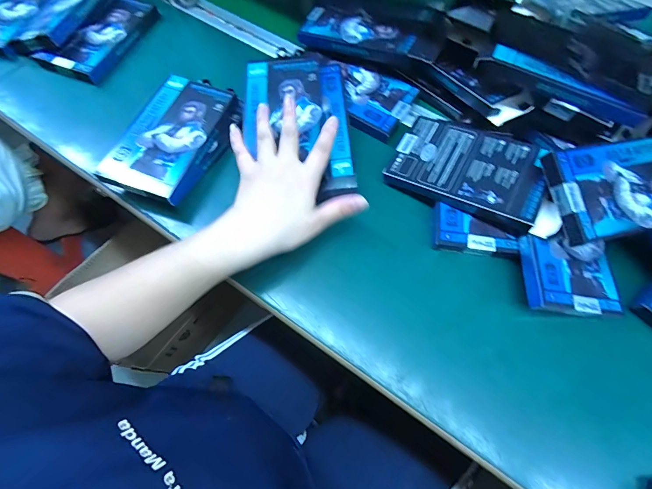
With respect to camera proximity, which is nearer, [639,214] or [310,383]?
[639,214]

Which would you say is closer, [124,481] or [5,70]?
[124,481]

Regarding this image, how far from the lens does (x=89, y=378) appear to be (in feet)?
0.792

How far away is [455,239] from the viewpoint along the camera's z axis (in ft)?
1.167

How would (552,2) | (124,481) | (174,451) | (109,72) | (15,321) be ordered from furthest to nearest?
(552,2) → (109,72) → (15,321) → (174,451) → (124,481)

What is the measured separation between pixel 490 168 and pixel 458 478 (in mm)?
428

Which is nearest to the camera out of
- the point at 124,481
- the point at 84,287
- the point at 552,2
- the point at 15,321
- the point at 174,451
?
the point at 124,481

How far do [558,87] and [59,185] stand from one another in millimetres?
1018

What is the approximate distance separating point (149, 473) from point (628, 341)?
0.436 meters

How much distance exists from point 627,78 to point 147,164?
52.9cm

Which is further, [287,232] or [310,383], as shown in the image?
[310,383]

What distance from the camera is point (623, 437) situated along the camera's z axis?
298 mm

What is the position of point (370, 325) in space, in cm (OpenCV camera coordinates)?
(4.6, 8.5, 34.1)

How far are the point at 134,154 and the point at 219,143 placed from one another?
0.313 feet

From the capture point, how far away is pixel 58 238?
96.7 cm

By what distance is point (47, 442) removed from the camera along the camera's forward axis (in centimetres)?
17.8

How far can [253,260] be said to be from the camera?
0.316 metres

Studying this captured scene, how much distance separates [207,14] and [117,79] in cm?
18.9

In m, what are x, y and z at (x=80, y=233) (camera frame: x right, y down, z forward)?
(-0.760, -0.033, 1.010)

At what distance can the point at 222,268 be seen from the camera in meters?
0.312

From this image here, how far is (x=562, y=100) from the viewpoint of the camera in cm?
35.3

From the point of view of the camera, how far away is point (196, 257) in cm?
30.7

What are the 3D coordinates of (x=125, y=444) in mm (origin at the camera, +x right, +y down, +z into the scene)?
(-125, 125, 204)
